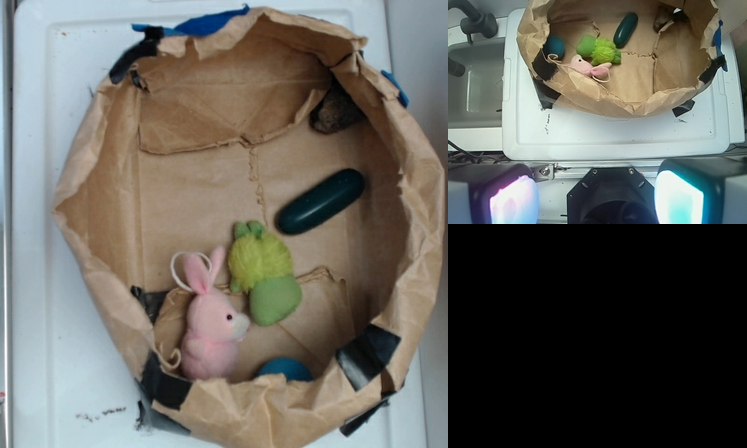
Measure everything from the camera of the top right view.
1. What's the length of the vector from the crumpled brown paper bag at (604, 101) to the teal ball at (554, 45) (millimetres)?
158
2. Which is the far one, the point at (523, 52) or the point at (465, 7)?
point at (465, 7)
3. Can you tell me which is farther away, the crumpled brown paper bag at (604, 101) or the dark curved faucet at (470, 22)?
dark curved faucet
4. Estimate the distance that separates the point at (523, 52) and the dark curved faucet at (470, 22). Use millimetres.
191
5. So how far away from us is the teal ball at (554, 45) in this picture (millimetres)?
265
